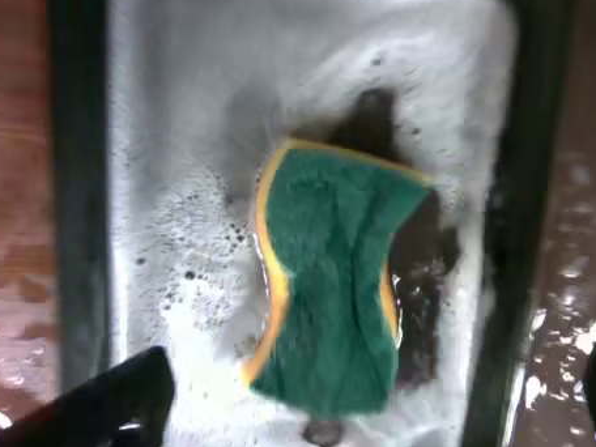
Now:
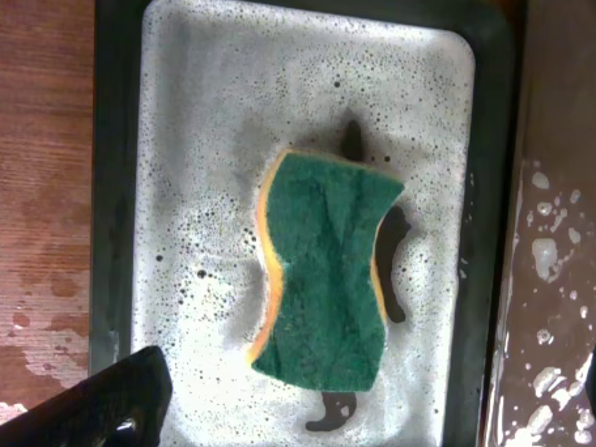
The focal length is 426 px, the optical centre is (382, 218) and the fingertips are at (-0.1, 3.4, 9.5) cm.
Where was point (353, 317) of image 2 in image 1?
[361, 333]
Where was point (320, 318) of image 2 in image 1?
[329, 336]
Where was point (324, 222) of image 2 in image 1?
[334, 229]
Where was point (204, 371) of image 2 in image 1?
[195, 386]
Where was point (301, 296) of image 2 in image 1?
[308, 310]
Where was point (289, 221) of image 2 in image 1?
[293, 227]
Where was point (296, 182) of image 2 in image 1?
[300, 182]
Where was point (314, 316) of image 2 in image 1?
[322, 334]
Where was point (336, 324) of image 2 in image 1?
[345, 342]
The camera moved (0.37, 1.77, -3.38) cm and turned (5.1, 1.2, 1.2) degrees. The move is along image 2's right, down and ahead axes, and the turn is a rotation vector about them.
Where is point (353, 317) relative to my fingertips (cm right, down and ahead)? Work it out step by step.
Match in image 1: (361, 333)
Lens distortion: small
With the camera's turn undone = (361, 333) rotated by (-5.1, -1.2, -1.2) degrees = (354, 375)
Parallax in y = 375 − 317 = 58 px
Pixels from centre = 375 − 218 = 157 px
Depth = (focal length × move down − pixels from centre × move ahead) ÷ parallax = (426 × 1.77 − 157 × (-3.38)) ÷ 58 = (754.02 − (-530.66)) ÷ 58 = 1284.68 ÷ 58 = 22.1 cm
Right of the camera = (x − centre x) × depth ÷ focal length = (353 − 382) × 22.1 ÷ 426 = -1.5 cm
Down from the camera = (y − centre y) × depth ÷ focal length = (317 − 218) × 22.1 ÷ 426 = 5.1 cm
From the fingertips = (right, down, depth) − fingertips = (-1.5, 5.1, 22.1) − (-0.1, 3.4, 9.5) = (-1.4, 1.7, 12.6) cm
Would closing now pinch that exact spot? no
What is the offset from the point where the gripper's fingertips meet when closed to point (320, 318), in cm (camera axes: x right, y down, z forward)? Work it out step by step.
Match in image 1: (329, 336)
Lens distortion: small
With the camera's turn undone = (329, 336) rotated by (-5.1, -1.2, -1.2) degrees = (321, 380)
Parallax in y = 380 − 318 = 62 px
Pixels from centre = 380 − 218 = 162 px
Depth = (focal length × move down − pixels from centre × move ahead) ÷ parallax = (426 × 1.77 − 162 × (-3.38)) ÷ 62 = (754.02 − (-547.56)) ÷ 62 = 1301.58 ÷ 62 = 21.0 cm
Right of the camera = (x − centre x) × depth ÷ focal length = (320 − 382) × 21.0 ÷ 426 = -3.1 cm
Down from the camera = (y − centre y) × depth ÷ focal length = (318 − 218) × 21.0 ÷ 426 = 4.9 cm
From the fingertips = (right, down, depth) − fingertips = (-3.1, 4.9, 21.0) − (-0.1, 3.4, 9.5) = (-3.0, 1.5, 11.5) cm
Would closing now pinch that exact spot? no
